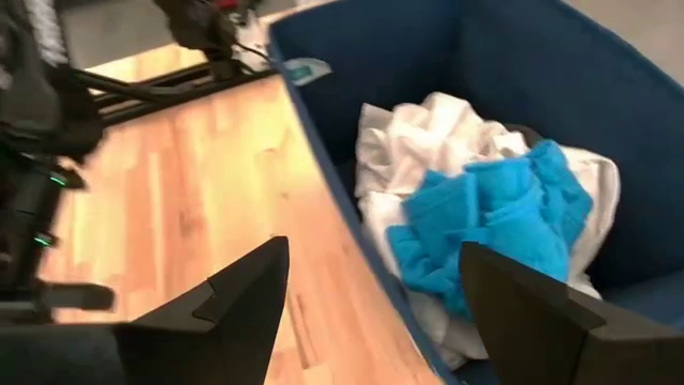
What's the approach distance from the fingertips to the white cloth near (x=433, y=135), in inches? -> 12.2 inches
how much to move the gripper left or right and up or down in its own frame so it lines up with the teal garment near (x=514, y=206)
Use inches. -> right: 4.4 inches, then down: 1.6 inches
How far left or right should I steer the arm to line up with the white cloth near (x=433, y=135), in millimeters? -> right: 94 millimeters
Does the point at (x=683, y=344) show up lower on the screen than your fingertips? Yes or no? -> yes
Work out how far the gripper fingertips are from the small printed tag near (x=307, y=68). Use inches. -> 13.8 inches
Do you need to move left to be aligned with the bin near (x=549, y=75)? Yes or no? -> no
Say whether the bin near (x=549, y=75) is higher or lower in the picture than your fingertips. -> higher
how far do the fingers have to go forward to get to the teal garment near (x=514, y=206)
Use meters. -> 0.136 meters
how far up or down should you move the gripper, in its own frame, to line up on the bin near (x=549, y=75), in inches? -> up: 1.8 inches
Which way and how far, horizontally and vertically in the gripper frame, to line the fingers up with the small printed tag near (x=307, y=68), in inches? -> left: 2.2 inches, then up: 2.0 inches
